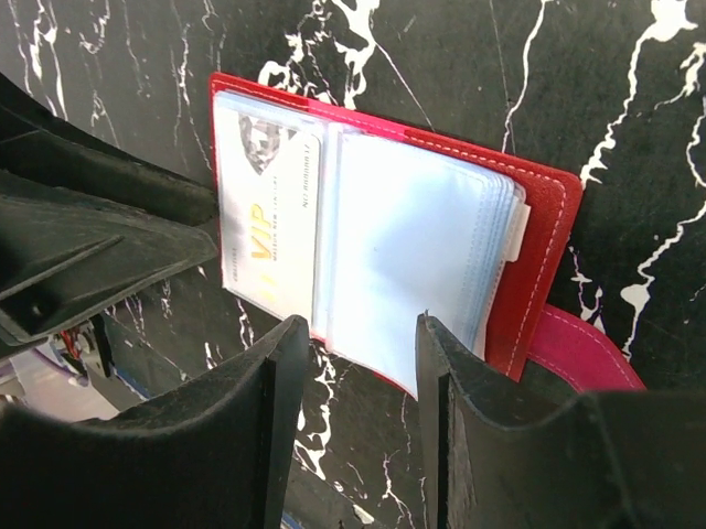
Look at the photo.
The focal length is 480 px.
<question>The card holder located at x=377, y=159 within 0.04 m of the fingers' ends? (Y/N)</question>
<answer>N</answer>
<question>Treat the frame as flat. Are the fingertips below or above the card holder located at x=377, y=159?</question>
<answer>below</answer>
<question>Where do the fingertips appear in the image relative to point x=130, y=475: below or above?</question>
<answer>above</answer>
